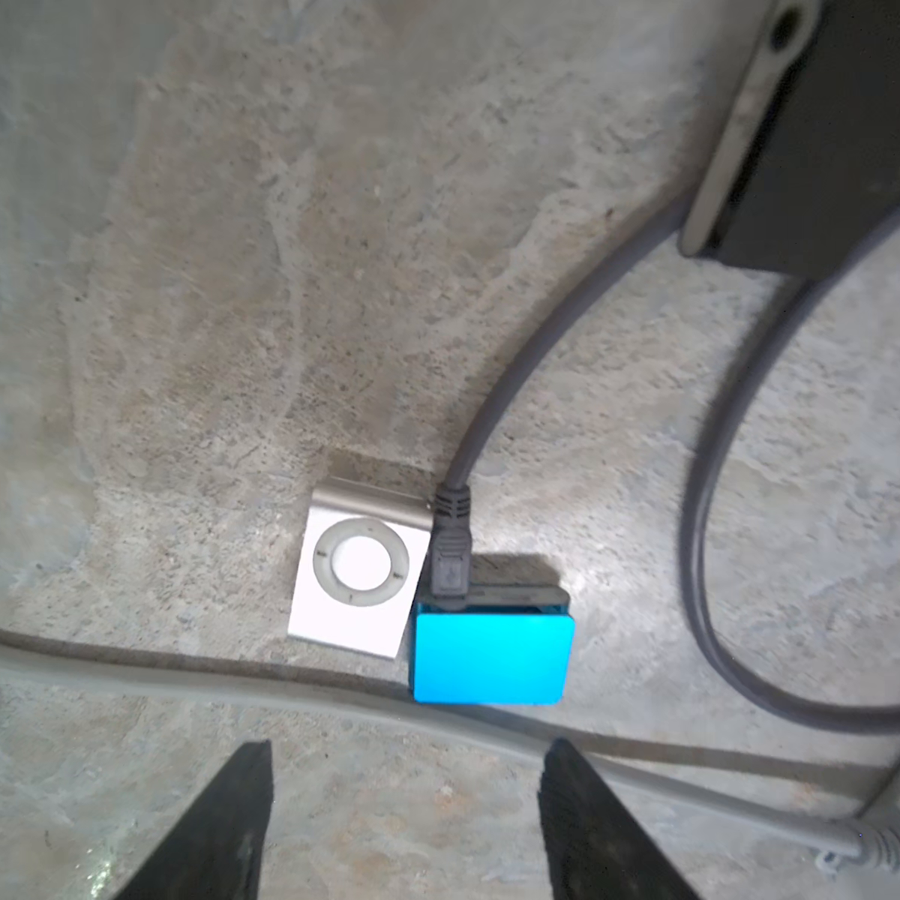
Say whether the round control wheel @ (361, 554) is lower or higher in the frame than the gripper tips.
higher
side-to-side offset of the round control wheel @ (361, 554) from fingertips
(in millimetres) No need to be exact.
11 millimeters left
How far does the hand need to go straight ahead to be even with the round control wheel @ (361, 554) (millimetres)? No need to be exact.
33 millimeters
